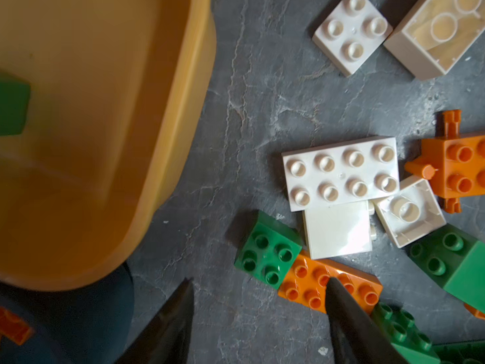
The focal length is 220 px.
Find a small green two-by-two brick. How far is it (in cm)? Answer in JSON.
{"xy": [267, 250], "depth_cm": 13.4}
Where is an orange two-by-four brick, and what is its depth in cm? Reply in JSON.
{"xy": [305, 288], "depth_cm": 15.0}
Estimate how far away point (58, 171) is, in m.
0.149
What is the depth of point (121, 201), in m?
0.147
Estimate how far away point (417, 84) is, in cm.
13.7
